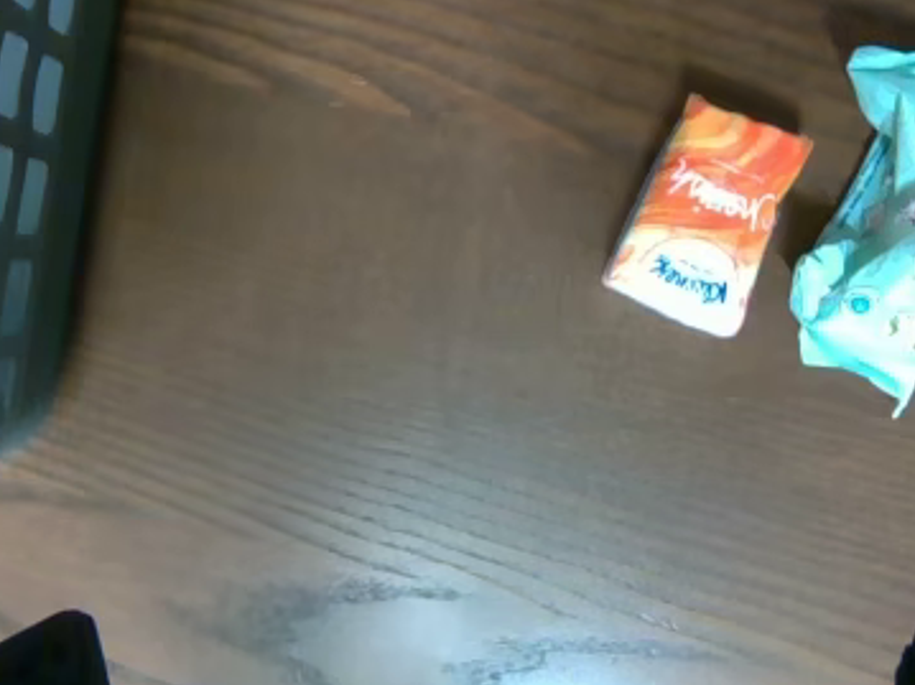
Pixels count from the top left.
In this wrist photo, which way must the little orange packet be shifted sideways to sit at the horizontal centre?
(a) left
(b) right
Answer: a
Hey, can you tell me if the little orange packet is narrower than 7 centimeters?
(a) No
(b) Yes
Answer: b
